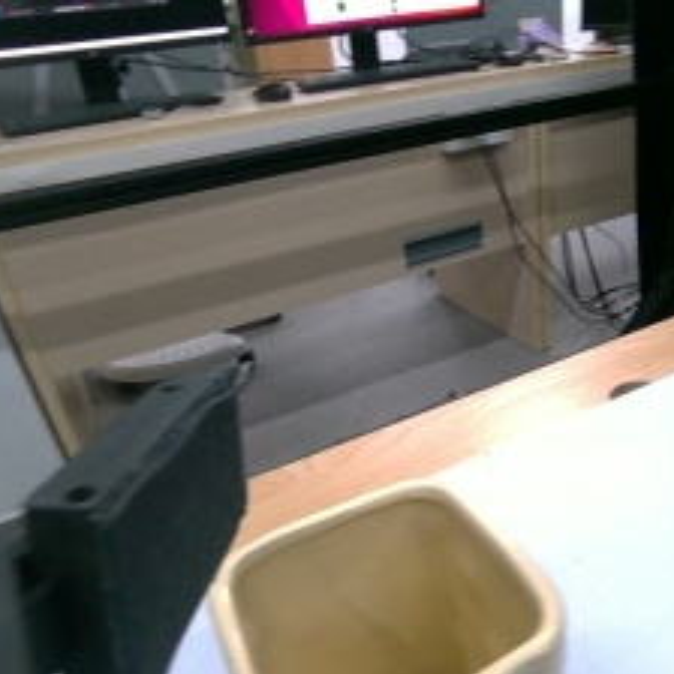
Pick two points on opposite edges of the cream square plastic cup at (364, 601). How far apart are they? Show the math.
Actual size ≈ 9.3 cm
Edges: (215, 601), (558, 601)
Size in the image = 558 − 215 = 343 px
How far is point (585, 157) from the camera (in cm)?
164.8
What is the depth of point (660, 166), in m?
1.450
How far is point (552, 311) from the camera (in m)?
1.805
